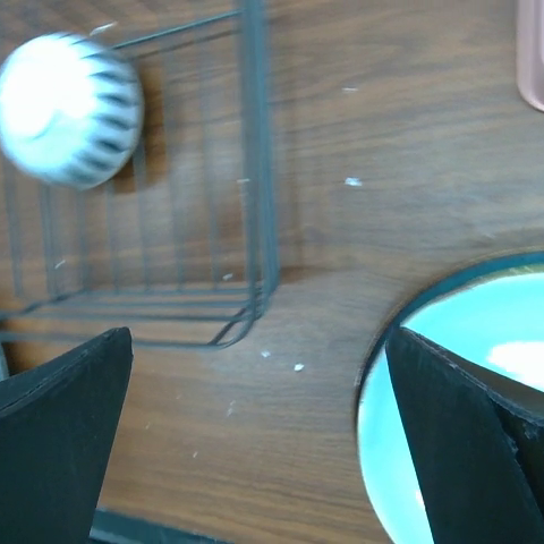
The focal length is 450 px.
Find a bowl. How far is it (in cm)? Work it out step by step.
Position in the image: (67, 101)
Opposite edges: (54, 184), (79, 35)
Apparent size = sqrt((79 - 54)^2 + (184 - 35)^2) = 151 px
Physical size: about 10.6 cm
Depth = focal length * physical size / apparent size = 450 * 10.6 / 151 = 31.6 cm
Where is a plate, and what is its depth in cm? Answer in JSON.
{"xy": [523, 316], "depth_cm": 23.6}
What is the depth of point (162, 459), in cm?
38.3
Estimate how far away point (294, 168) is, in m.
0.32
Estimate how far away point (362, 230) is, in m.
0.30
